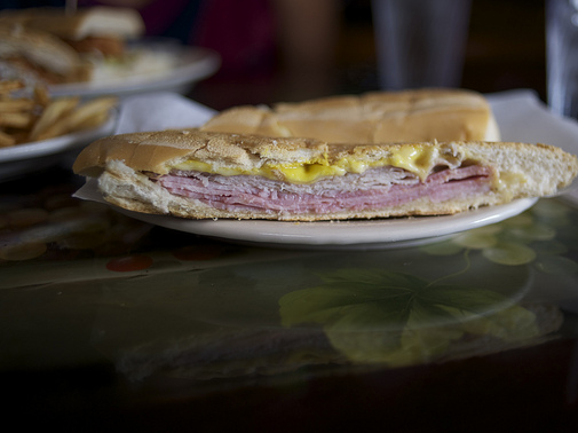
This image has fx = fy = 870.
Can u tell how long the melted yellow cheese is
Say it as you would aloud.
twelve centimetres
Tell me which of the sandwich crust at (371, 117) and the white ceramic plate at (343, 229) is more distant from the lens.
the sandwich crust
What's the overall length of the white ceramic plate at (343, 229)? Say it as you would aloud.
eighteen centimetres
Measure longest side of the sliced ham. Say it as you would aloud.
sixteen centimetres
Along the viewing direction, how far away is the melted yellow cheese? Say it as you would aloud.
forty-two centimetres
